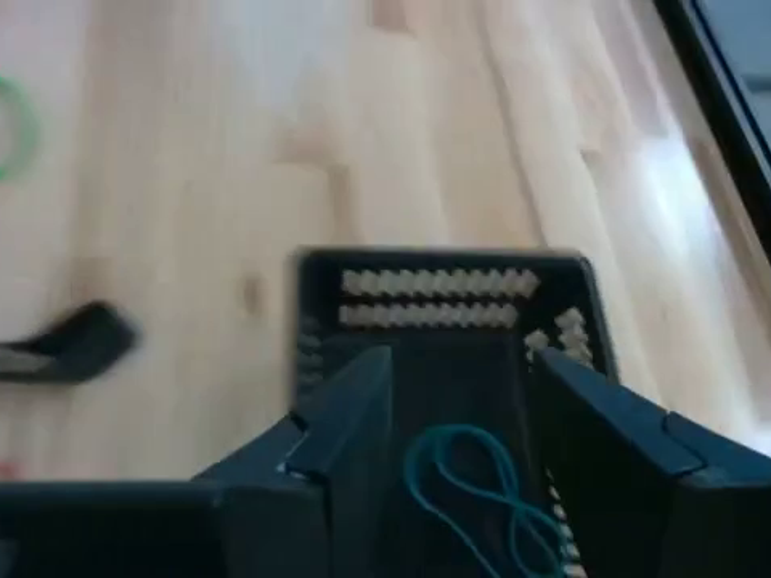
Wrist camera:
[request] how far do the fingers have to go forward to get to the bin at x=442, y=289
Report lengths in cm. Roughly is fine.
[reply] 9 cm.
